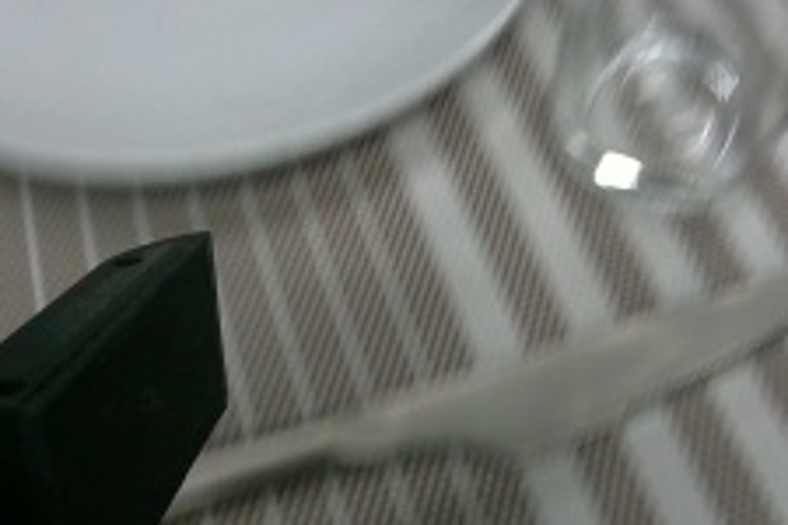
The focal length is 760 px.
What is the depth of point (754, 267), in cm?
18.0
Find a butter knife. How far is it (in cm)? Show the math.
Pixel: (520, 390)
Edges: (519, 362), (547, 449)
Span in pixels = √((547 - 519)² + (449 - 362)²) = 91 px
Physical span ≈ 1.9 cm
Depth = focal length × physical span / span in pixels = 760 × 1.9 / 91 = 15.9 cm
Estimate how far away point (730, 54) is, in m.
0.138
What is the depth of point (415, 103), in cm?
19.9
